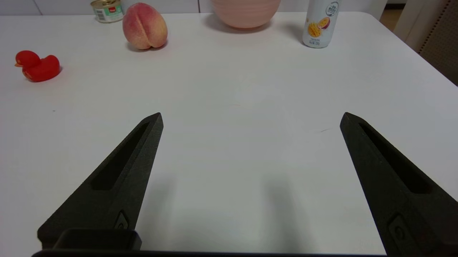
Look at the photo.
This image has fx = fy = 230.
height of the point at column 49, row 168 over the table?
Around 0.000 m.
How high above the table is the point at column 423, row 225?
Around 0.124 m.
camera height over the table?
Around 0.189 m.
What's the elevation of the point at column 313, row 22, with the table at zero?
Around 0.044 m.
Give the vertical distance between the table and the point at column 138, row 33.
Around 0.037 m.
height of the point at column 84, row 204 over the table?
Around 0.127 m.
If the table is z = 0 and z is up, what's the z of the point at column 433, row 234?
Around 0.125 m.
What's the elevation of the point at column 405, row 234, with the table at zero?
Around 0.115 m.
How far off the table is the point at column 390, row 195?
Around 0.118 m.
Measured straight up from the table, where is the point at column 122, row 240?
Around 0.129 m.
